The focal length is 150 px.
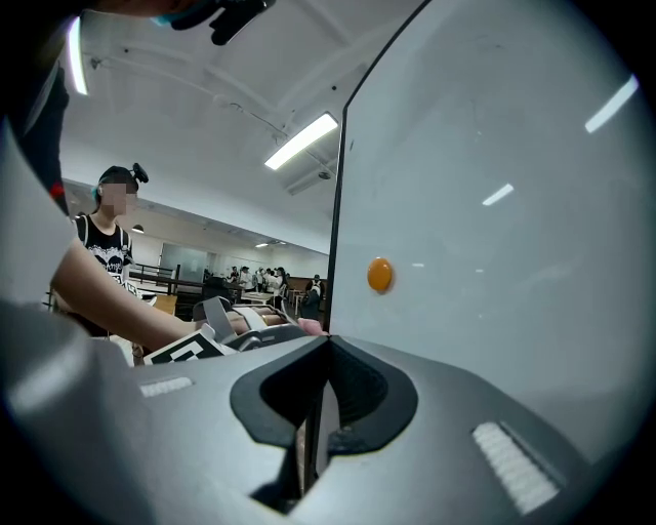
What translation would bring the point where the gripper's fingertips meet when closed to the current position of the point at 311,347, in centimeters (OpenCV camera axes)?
(-0.3, 0.0, -1.8)

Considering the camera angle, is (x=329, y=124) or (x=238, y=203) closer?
(x=329, y=124)

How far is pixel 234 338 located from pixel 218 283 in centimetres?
294.9

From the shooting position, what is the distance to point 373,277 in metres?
0.142

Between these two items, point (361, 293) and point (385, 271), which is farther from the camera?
point (361, 293)

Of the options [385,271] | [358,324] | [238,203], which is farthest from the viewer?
[238,203]

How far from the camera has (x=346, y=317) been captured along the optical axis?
0.616 feet

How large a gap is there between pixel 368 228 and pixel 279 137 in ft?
7.502

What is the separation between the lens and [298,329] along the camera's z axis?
0.178m

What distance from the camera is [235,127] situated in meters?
1.898

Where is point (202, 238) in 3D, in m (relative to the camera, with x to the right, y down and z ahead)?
(-3.561, -0.633, 3.682)

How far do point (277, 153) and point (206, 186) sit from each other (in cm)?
169.2

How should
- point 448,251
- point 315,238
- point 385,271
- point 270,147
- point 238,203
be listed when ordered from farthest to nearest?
point 315,238 → point 238,203 → point 270,147 → point 385,271 → point 448,251

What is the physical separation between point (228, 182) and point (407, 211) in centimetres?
353.3

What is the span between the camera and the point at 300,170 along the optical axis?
119.12 inches

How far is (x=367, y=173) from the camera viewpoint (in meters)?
0.187

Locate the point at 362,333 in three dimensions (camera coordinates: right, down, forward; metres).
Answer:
(0.036, 0.077, 0.154)

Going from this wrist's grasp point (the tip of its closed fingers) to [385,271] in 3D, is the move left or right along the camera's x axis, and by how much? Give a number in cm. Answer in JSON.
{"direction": "right", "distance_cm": 5.8}

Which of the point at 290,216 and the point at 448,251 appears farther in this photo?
the point at 290,216

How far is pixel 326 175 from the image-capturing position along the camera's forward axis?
2.223m

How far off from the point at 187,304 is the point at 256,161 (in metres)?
3.011

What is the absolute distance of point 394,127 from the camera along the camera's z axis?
0.138 metres

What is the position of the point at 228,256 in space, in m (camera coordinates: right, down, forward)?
(-2.965, -0.114, 4.148)

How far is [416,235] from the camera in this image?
10.7 cm

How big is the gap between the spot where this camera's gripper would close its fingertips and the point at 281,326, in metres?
0.074

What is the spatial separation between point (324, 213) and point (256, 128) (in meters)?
2.883

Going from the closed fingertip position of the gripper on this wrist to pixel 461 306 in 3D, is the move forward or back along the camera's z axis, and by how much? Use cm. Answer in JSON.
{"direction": "back", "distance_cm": 3.8}
